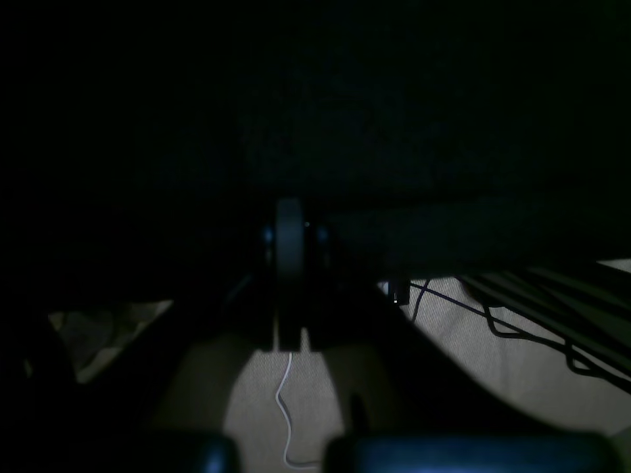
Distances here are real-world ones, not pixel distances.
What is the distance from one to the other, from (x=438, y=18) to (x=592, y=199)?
8.1 centimetres

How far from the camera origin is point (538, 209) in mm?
127

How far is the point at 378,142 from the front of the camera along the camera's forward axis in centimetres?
11.4

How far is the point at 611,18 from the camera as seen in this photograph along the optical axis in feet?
0.39

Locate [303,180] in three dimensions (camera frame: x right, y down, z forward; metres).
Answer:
(-0.004, -0.018, 0.113)

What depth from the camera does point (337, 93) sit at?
10.8cm

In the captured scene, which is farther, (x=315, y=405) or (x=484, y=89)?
(x=315, y=405)

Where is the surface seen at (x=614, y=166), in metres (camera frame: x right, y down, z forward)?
(0.102, -0.024, 0.130)

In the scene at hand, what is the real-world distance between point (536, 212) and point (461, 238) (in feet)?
0.09

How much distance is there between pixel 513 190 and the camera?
0.12 meters

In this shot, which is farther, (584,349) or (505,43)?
(584,349)

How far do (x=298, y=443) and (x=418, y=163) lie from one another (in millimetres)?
998

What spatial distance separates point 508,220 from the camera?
126 millimetres

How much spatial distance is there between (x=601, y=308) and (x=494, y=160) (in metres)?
0.27

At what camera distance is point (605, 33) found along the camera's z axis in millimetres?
118

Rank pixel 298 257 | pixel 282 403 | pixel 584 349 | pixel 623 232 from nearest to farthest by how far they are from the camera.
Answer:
pixel 298 257 < pixel 623 232 < pixel 584 349 < pixel 282 403

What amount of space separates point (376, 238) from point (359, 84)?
48 millimetres

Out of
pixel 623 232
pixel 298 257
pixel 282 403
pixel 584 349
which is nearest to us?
pixel 298 257

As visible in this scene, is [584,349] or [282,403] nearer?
[584,349]

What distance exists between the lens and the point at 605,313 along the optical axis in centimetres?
30.4

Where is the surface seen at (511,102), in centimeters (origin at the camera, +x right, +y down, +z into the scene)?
(6.2, -4.2, 11.9)

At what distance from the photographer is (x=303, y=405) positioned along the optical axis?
906 mm

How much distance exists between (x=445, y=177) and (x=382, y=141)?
0.02 metres
